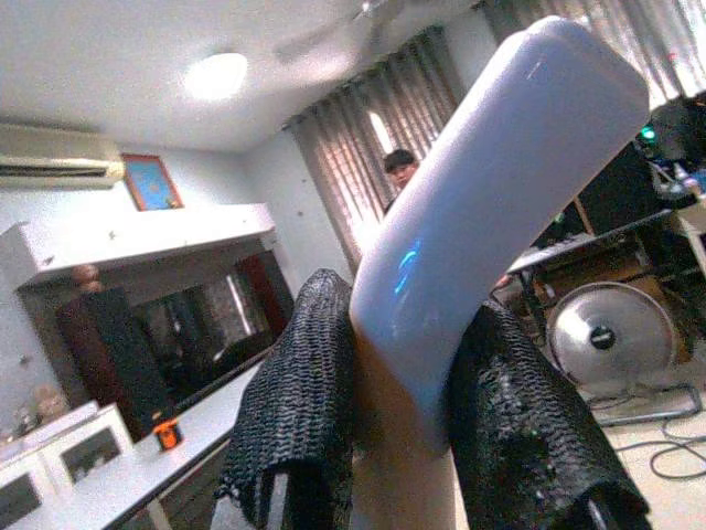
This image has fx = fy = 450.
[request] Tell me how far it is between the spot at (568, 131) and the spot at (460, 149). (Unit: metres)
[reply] 0.016 metres
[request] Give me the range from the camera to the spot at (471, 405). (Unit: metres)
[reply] 0.064 metres
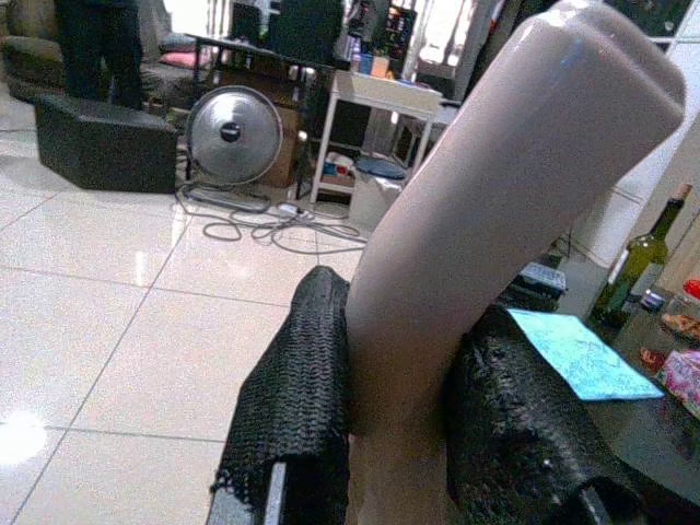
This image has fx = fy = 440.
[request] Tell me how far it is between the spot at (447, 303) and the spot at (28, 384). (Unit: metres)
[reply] 1.105 metres
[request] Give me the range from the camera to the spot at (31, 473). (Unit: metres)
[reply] 0.764 metres
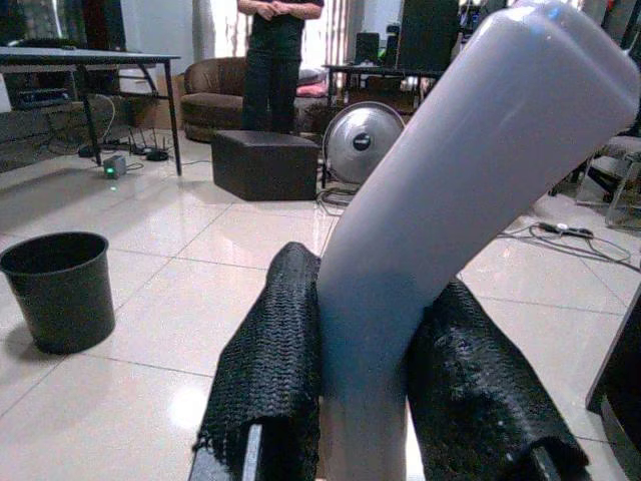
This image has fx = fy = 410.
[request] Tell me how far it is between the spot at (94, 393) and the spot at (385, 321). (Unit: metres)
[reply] 1.022 metres
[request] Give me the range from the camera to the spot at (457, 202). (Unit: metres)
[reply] 0.063 metres
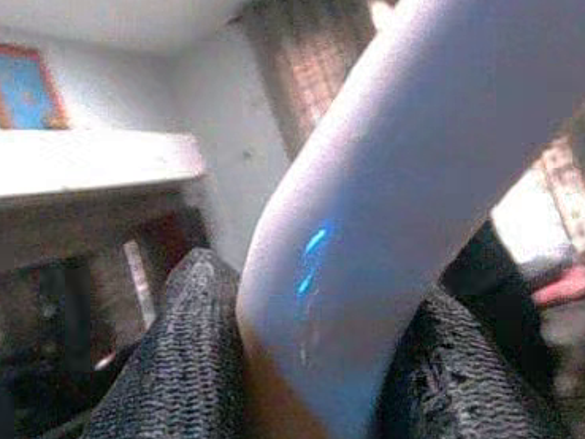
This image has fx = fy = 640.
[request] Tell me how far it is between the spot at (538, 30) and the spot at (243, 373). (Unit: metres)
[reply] 0.050 metres
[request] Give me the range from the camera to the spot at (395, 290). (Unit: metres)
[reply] 0.072 metres
